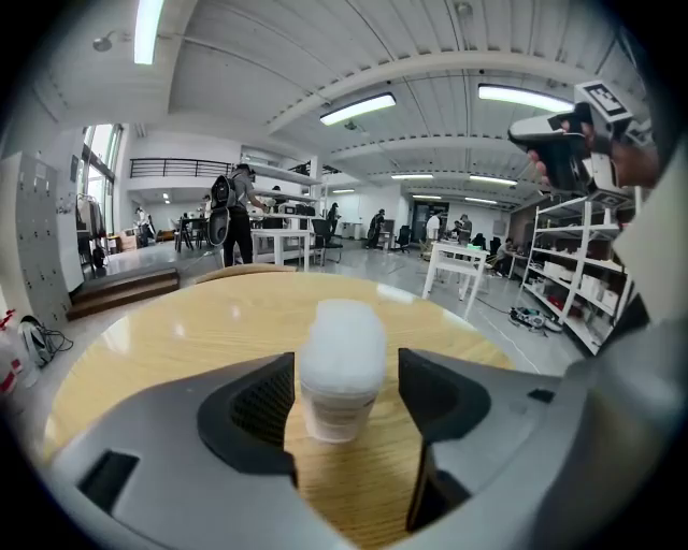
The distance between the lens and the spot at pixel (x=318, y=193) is 3.89 m.
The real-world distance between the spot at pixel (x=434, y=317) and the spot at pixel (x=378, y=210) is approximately 5.62 m.
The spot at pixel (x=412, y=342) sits 0.21 m from the camera.
